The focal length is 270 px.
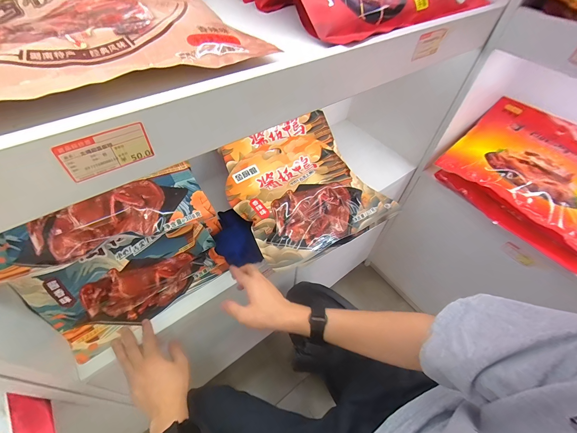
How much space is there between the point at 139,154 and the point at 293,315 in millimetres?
311

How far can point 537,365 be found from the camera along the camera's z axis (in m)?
0.241

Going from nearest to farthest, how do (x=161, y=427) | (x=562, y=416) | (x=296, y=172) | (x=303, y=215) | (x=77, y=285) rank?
(x=562, y=416) < (x=161, y=427) < (x=77, y=285) < (x=303, y=215) < (x=296, y=172)

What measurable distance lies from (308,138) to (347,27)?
0.338 meters

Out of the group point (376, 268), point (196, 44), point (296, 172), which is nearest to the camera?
point (196, 44)

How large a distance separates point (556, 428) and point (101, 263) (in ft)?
1.885

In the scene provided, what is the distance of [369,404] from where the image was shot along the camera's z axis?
0.480 metres

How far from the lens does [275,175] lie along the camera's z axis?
0.664 meters

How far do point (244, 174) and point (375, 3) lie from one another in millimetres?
398

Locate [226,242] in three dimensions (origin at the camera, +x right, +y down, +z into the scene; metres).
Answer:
(-0.131, 0.055, 0.579)

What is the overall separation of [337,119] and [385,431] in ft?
3.035

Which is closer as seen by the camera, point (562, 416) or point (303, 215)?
point (562, 416)

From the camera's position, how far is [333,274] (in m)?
1.482

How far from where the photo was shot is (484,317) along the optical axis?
334mm

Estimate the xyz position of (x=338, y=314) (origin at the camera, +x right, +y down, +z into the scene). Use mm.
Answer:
(79, 153, 428)

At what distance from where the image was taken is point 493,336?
11.77 inches

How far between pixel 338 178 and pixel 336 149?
124mm

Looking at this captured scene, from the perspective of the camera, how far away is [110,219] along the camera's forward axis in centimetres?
43.9

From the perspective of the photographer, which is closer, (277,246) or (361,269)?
(277,246)

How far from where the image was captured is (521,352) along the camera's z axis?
25.8 cm

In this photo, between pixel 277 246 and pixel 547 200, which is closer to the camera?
pixel 277 246

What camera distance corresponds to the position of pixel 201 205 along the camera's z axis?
19.40 inches

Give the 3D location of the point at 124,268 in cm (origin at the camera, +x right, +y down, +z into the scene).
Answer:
(-28.0, 8.8, 46.9)
